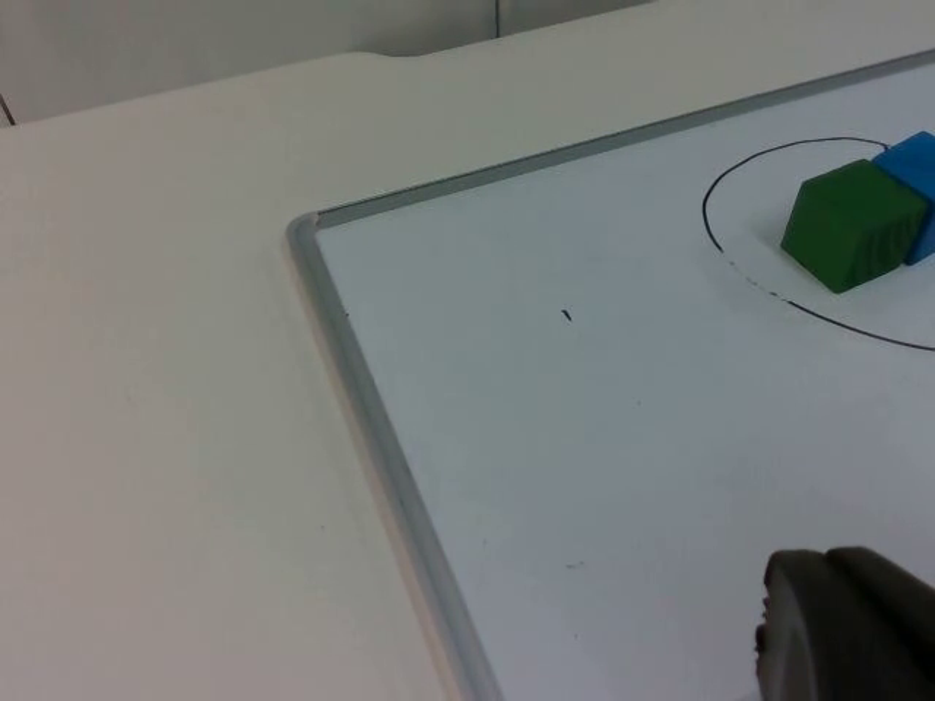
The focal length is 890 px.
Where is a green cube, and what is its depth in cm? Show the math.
Position in the image: (855, 222)
Edges: (817, 277), (885, 173)
Apparent span = sqrt((885 - 817)^2 + (277 - 173)^2) = 124 px
Physical span: about 7.0 cm
Distance = focal length * physical span / apparent span = 890 * 7.0 / 124 = 50.2 cm
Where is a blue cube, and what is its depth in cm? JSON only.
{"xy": [907, 161], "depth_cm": 53.4}
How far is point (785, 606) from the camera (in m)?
0.11
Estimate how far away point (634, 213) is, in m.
0.59
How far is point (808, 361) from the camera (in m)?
0.50
